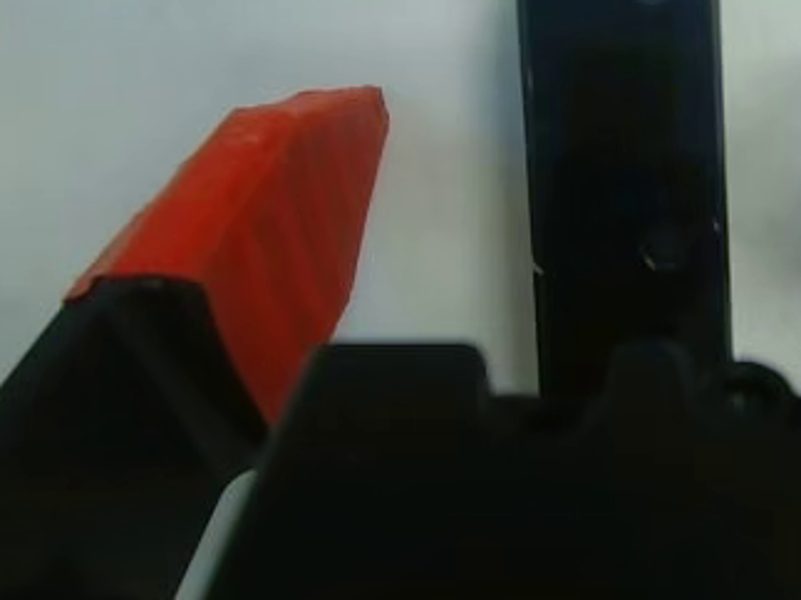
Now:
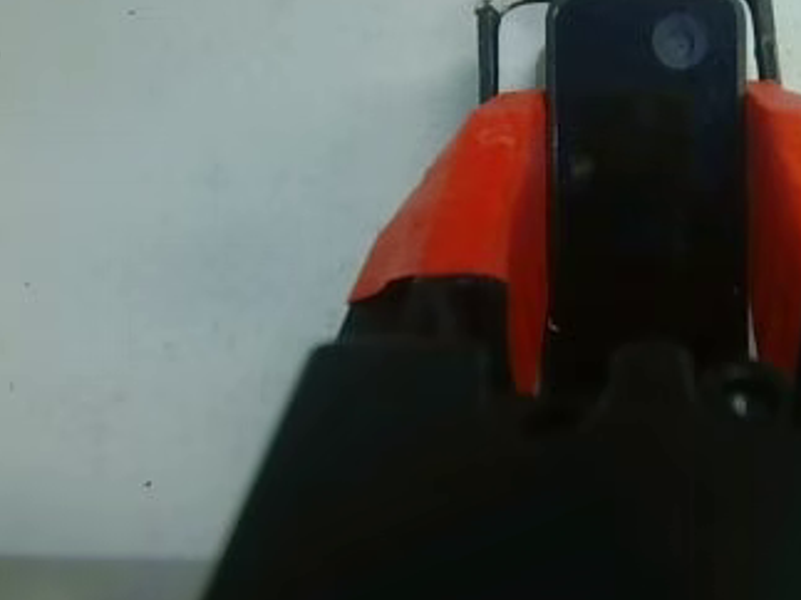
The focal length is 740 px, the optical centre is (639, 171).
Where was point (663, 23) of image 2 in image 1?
moved
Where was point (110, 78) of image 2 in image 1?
out of view
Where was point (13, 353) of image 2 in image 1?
out of view
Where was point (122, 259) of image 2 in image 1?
out of view
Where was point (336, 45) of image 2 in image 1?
out of view
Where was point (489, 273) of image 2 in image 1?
on the gripper
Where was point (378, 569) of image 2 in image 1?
on the gripper
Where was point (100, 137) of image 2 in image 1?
out of view
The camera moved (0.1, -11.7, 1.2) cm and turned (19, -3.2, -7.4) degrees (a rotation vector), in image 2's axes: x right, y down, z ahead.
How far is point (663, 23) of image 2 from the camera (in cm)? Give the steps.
In image 1: it moved, so can't triangulate
Depth: about 11.2 cm
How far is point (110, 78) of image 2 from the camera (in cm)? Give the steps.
In image 1: out of view, so can't triangulate
Depth: about 14.7 cm
